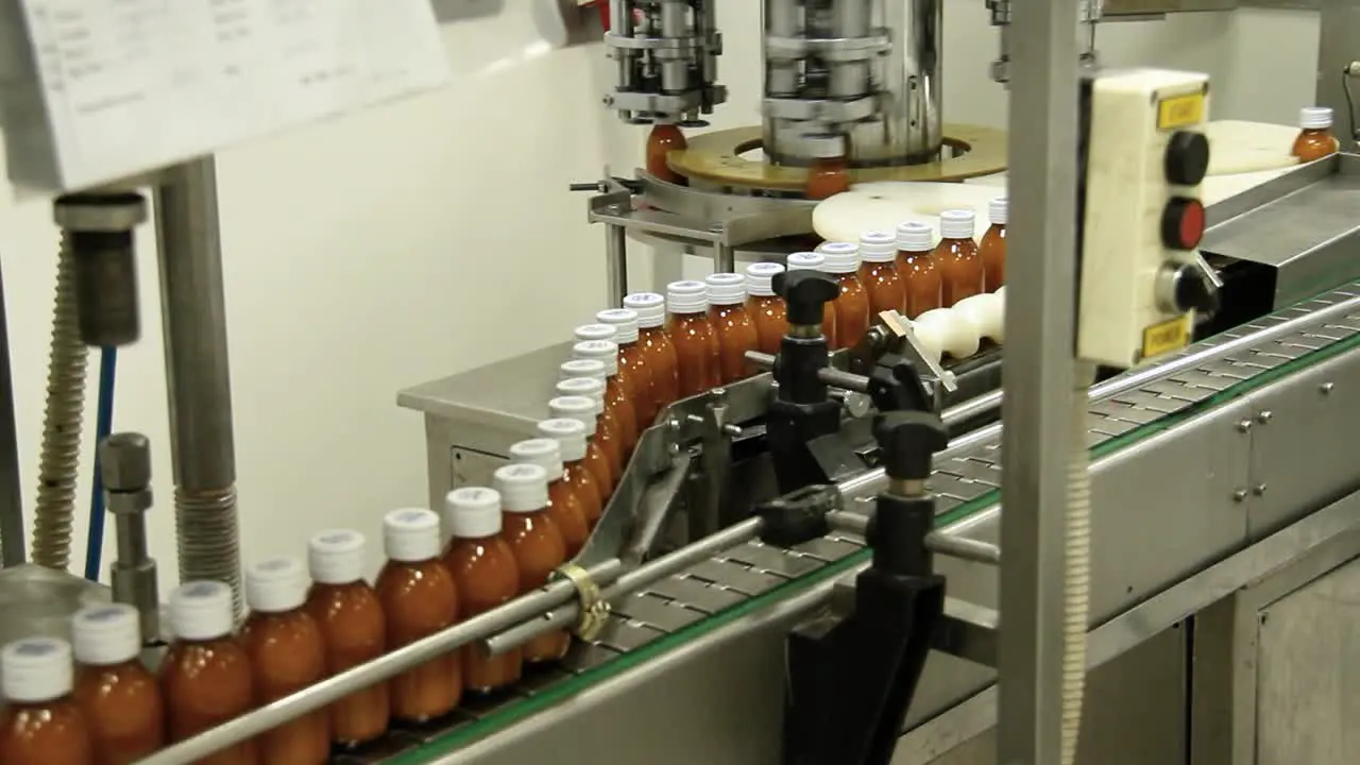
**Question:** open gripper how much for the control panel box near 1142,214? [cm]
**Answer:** 7.8 cm wide.

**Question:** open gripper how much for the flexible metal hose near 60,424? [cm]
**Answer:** 2.6 cm wide.

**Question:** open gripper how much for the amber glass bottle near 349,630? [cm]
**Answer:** 4.2 cm wide.

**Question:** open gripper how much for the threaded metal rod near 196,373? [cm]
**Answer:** 4.3 cm wide.

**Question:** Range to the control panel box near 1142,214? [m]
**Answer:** Maybe 1.527 m.

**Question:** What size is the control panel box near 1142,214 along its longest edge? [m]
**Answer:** Approximately 0.188 m.

